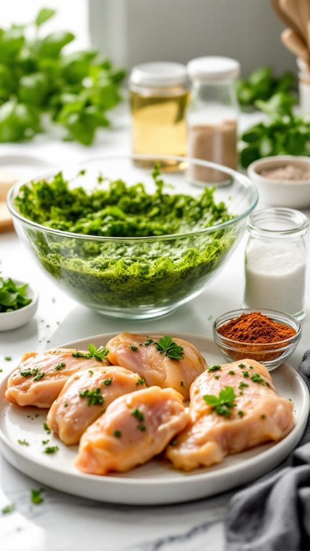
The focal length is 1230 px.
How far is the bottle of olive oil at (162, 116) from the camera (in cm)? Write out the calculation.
Endpoints: (157, 62), (162, 155)
Actual size: about 12.1 cm
Size in pixels = sqrt((162 - 157)^2 + (155 - 62)^2) = 93 px
Distance = focal length * actual size / size in pixels = 1230 * 12.1 / 93 = 160.0 cm
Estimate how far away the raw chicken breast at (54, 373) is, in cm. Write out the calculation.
Endpoints: (7, 380), (108, 364)
Actual size: about 8.8 cm
Size in pixels = sqrt((108 - 7)^2 + (380 - 364)^2) = 102 px
Distance = focal length * actual size / size in pixels = 1230 * 8.8 / 102 = 106.1 cm
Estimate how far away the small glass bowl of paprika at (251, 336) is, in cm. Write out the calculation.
Endpoints: (213, 337), (301, 337)
Actual size: about 8.0 cm
Size in pixels = 301 - 213 = 88 px
Distance = focal length * actual size / size in pixels = 1230 * 8.0 / 88 = 111.8 cm
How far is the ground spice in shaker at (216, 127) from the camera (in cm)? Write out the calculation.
Endpoints: (213, 56), (213, 183)
Actual size: about 15.9 cm
Size in pixels = 183 - 56 = 127 px
Distance = focal length * actual size / size in pixels = 1230 * 15.9 / 127 = 154.0 cm
